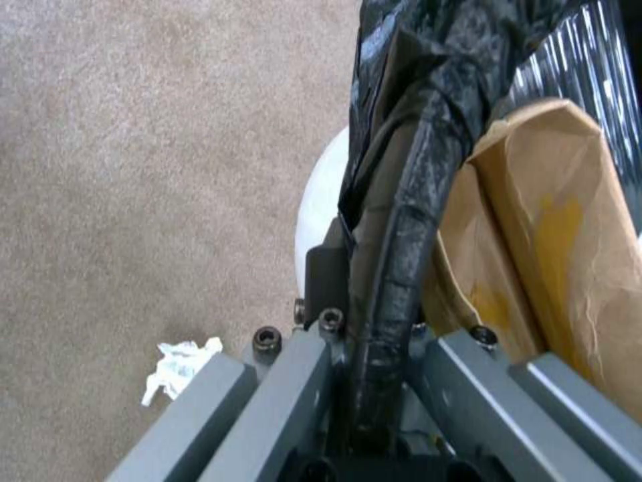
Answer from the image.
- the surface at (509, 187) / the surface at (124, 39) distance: 0.567 meters
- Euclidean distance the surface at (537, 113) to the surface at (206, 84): 0.534 meters
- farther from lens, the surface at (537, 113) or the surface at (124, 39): the surface at (124, 39)
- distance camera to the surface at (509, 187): 0.135 meters
